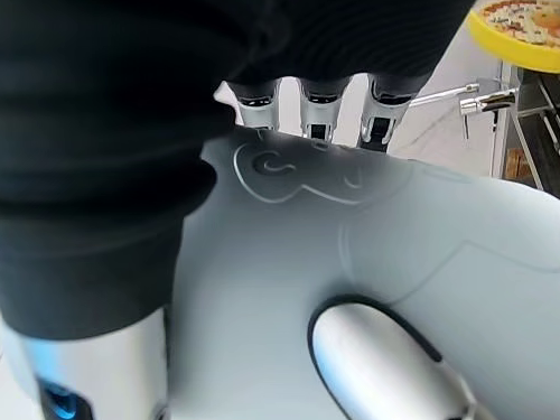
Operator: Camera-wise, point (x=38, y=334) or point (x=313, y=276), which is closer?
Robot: Point (x=38, y=334)
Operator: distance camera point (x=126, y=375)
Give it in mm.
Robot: 73 mm
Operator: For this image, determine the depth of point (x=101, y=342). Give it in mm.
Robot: 67 mm
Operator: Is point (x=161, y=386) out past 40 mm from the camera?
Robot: Yep
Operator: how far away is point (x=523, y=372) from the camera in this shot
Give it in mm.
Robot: 81 mm
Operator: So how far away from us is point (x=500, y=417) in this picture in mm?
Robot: 78 mm
